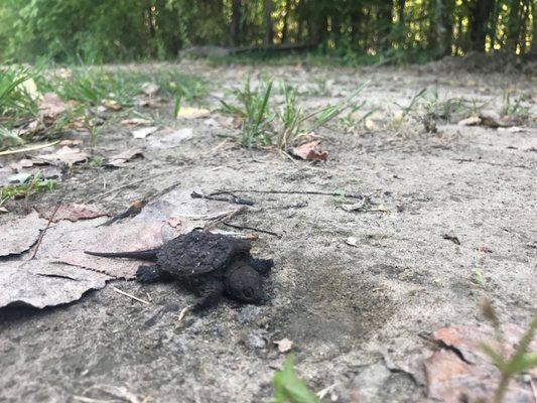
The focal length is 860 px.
**Work out how long the turtle shell is.**
0.028 metres

**Work out how long the small twig at pixel (x=297, y=192) is.**
0.052 metres

**closer one? the dry leaf at pixel (x=72, y=213) / the baby turtle**
the baby turtle

